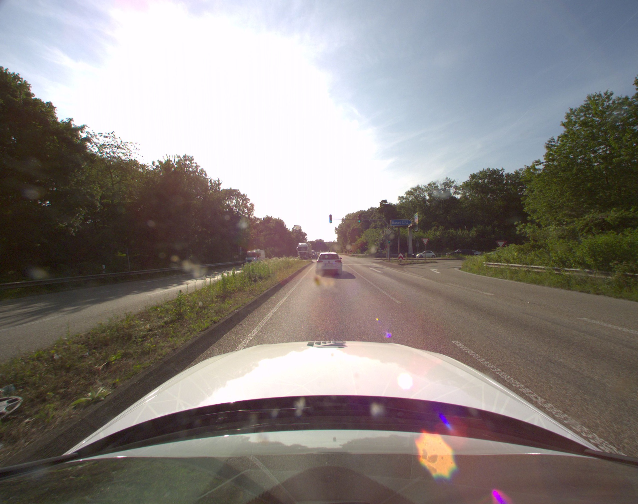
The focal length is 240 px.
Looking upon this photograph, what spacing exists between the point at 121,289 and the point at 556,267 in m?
21.4

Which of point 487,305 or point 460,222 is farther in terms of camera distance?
point 460,222

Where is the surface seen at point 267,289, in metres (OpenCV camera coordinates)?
(-2.08, 1.41, 8.88)

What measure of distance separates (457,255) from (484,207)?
114ft

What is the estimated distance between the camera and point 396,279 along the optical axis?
42.3 ft

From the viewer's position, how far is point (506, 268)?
44.0 ft

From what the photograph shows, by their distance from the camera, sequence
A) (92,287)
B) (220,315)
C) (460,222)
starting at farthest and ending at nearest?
1. (460,222)
2. (92,287)
3. (220,315)

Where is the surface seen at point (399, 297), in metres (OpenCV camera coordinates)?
(2.49, 1.52, 7.82)

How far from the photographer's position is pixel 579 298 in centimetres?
764

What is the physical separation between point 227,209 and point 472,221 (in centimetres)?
6516

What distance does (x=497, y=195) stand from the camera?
67.3 meters

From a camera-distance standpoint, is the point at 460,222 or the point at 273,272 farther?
the point at 460,222

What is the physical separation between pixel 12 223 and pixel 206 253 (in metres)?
23.5

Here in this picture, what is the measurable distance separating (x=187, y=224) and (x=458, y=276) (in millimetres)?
28474

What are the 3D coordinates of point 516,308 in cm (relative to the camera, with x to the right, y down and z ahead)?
(514, 152, 636)

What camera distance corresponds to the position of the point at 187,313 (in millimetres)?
5294

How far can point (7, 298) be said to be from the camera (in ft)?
36.9

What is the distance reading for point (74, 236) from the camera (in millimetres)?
19999

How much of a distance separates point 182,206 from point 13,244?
1166 centimetres

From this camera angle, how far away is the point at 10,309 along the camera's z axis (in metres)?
8.22

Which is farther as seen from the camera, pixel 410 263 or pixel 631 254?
pixel 410 263

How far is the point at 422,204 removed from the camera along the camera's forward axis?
79.0 m

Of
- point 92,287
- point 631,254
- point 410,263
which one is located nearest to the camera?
point 631,254
